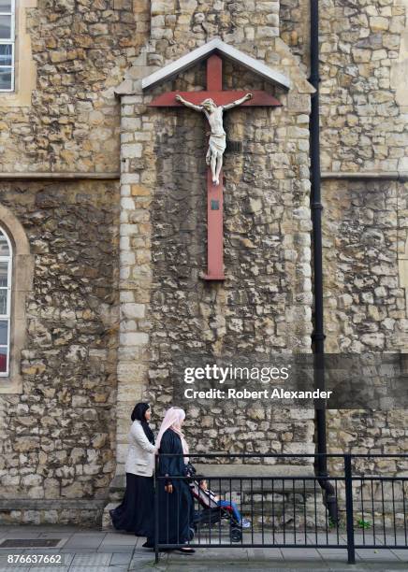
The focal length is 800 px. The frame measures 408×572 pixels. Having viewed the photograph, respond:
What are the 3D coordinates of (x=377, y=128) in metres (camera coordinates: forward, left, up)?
(11.31, -2.45, 2.22)

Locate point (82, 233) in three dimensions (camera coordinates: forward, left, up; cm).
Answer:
(1108, 167, 73)

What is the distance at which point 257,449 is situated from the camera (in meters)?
10.1

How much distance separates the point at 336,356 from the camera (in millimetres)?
10945

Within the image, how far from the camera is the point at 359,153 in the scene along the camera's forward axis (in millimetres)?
11281

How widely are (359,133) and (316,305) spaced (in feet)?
8.32

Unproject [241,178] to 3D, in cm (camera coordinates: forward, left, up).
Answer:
(1069, -51, 144)

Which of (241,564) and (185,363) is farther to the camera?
(185,363)

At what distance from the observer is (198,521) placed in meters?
8.48

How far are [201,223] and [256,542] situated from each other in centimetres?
408

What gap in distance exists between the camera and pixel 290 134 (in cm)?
1077

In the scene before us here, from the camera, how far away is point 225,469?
1002 cm

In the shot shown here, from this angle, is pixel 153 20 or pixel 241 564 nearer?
pixel 241 564

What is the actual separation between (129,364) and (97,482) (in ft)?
5.57

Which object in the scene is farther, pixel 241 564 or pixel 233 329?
pixel 233 329

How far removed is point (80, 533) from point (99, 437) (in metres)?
1.31

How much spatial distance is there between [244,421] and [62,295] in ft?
9.92

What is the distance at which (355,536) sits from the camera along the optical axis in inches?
381

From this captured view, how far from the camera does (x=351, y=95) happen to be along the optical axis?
1136 cm

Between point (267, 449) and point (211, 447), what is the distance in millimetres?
697

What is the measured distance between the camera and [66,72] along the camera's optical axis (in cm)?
1130
